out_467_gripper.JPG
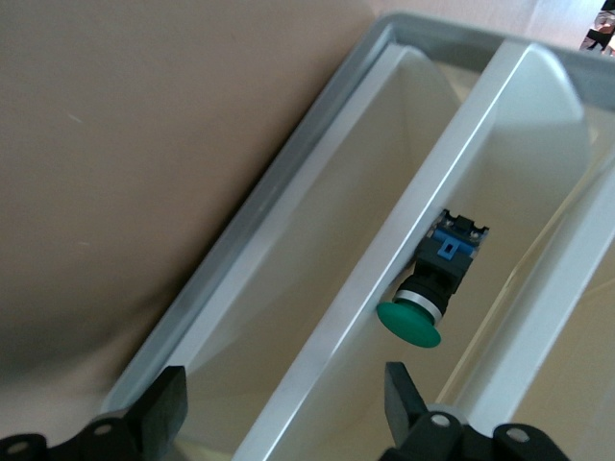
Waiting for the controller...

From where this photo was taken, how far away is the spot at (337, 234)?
Roughly 25.5 centimetres from the viewpoint.

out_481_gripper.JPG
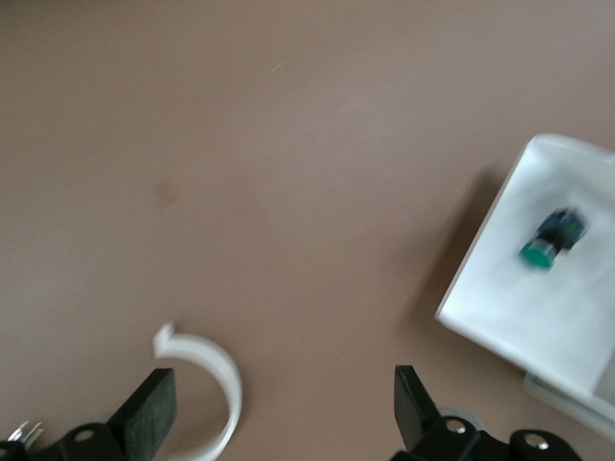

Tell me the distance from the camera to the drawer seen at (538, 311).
About 53.4 centimetres from the camera.

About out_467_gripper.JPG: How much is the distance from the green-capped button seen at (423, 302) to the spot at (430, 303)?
~0.4 centimetres

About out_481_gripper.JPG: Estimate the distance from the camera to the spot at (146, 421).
Close to 12.4 centimetres.

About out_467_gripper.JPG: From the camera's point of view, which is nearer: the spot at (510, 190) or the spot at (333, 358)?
I'd say the spot at (333, 358).

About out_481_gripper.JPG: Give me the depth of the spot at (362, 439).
That's 50.0 centimetres.

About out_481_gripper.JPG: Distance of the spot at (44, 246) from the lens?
Looks like 43.5 centimetres.

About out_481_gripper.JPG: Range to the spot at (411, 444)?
It's about 11.6 centimetres away.

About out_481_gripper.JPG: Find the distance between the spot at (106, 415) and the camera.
44.6 centimetres or so.

